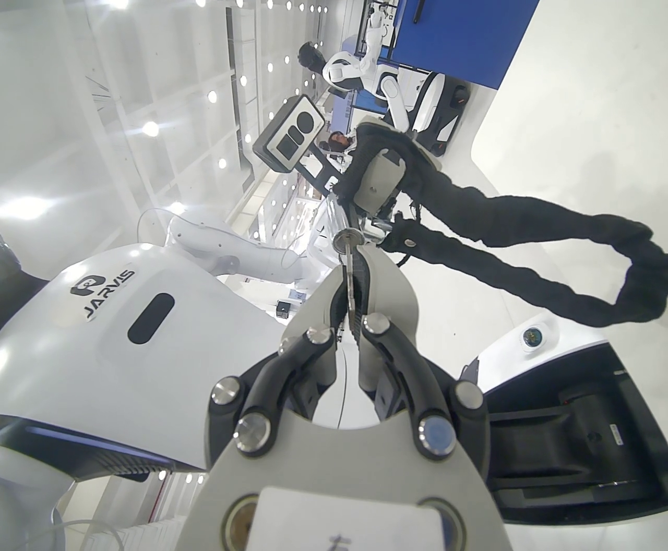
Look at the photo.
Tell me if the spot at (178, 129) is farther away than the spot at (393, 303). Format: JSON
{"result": true}

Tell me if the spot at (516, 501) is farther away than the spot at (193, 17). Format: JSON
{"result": false}

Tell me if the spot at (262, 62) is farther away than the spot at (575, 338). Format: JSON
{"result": true}

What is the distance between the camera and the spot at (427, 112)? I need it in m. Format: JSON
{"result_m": 1.8}

